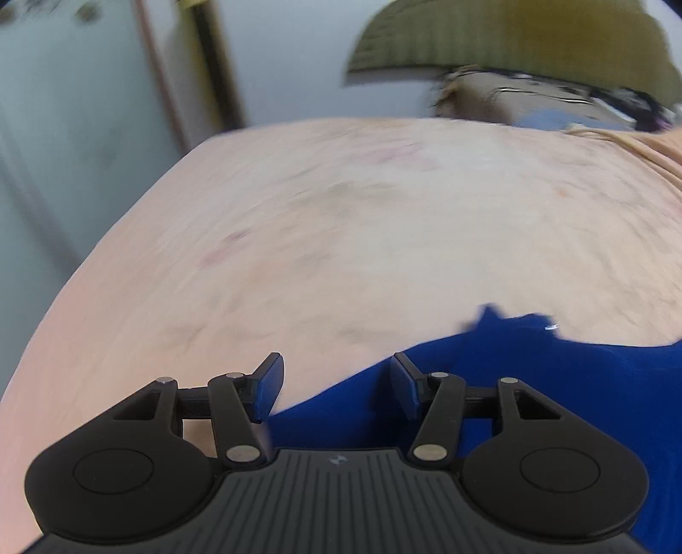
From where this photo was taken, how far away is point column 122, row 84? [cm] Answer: 73.1 cm
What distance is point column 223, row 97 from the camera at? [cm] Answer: 83.8 cm
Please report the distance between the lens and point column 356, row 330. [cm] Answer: 20.2 cm
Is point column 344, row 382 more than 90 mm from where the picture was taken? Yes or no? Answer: Yes
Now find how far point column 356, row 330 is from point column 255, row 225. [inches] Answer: 6.2 in
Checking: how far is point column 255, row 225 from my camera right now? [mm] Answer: 294 mm
